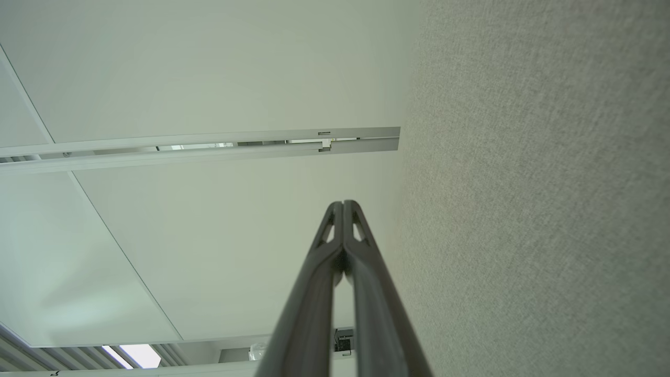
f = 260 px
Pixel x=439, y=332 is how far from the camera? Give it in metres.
0.289
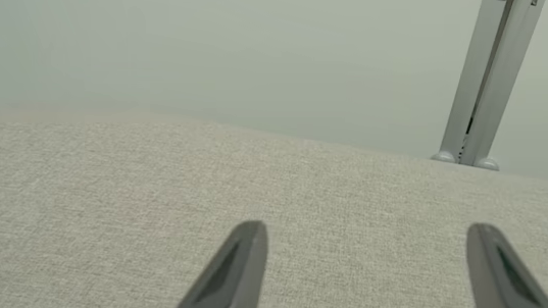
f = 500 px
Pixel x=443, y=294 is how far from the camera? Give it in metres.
0.252
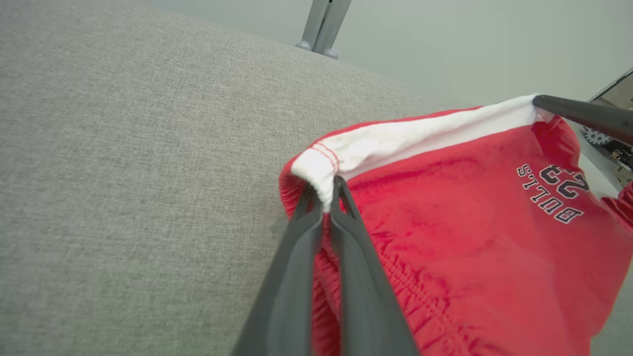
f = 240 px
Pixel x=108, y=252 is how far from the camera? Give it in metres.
0.097
